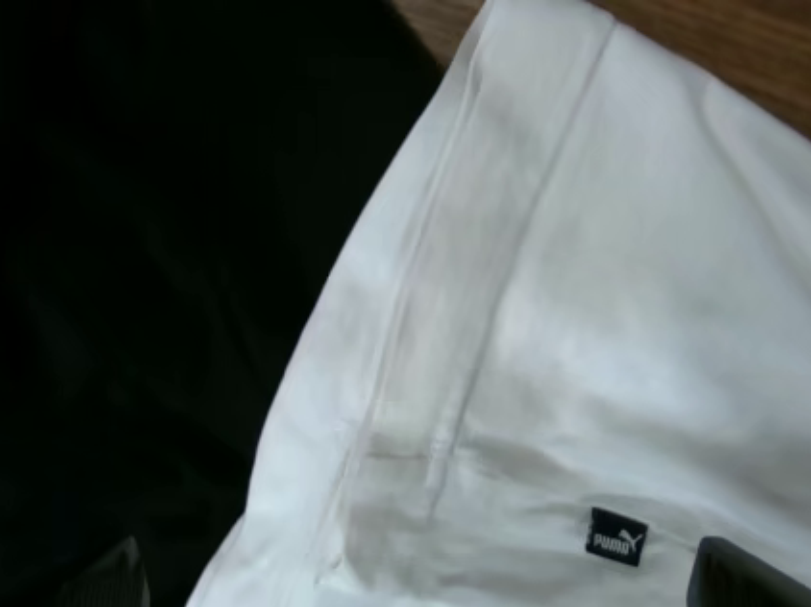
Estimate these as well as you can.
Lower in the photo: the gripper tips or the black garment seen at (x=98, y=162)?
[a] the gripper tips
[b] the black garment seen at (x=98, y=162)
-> a
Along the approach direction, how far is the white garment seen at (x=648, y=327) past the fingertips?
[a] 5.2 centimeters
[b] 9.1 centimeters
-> b
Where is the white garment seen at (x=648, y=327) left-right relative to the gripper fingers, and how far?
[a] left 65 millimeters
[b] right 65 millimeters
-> b
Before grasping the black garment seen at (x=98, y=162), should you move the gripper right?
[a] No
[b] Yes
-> a
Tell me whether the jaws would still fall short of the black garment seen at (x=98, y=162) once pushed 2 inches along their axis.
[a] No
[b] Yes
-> b
